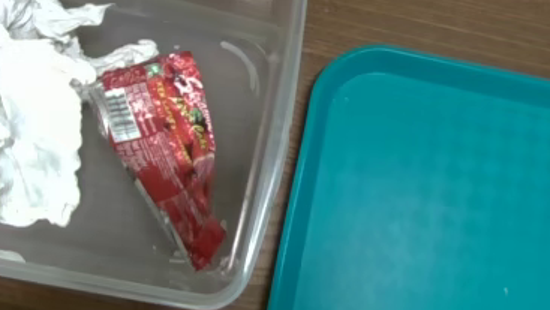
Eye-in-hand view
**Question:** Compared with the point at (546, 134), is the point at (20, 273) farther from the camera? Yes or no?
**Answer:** no

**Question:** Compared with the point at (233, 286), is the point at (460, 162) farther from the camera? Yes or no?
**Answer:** yes

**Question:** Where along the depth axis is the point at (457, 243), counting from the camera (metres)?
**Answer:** ~0.320 m

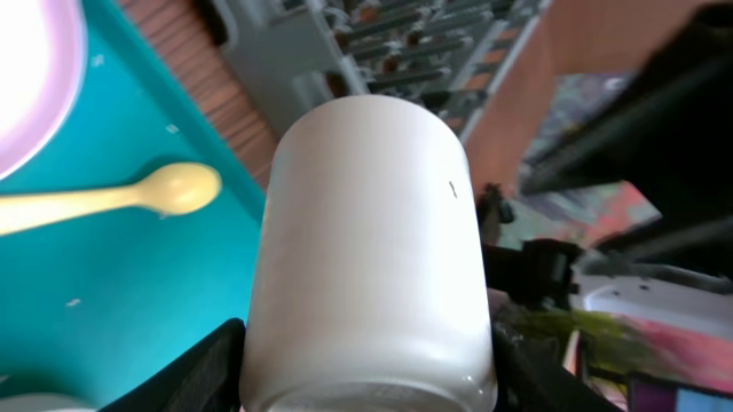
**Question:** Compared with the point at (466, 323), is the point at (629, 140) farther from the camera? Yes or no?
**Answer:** yes

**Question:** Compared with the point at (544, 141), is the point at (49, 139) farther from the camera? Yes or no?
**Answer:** no

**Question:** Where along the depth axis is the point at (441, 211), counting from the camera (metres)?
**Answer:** ~0.094 m

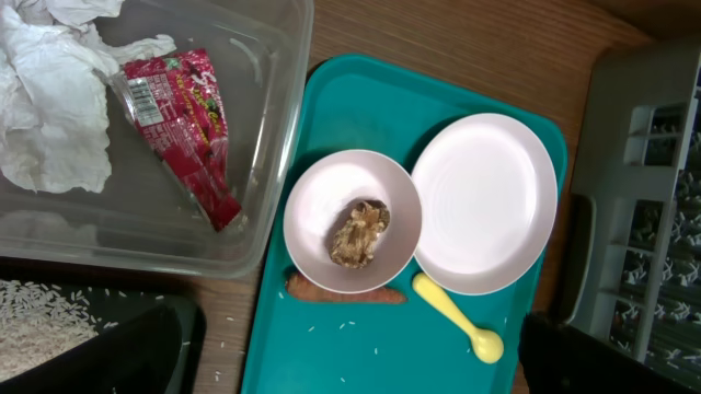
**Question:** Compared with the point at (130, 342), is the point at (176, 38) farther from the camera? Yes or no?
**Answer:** yes

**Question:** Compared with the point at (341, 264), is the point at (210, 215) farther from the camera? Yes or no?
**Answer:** no

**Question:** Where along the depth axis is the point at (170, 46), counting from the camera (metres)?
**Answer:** ~0.254 m

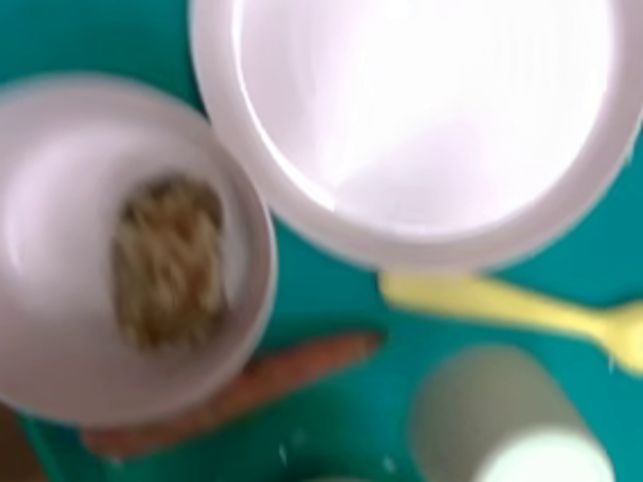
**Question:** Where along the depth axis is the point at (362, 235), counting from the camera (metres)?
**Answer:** ~0.311 m

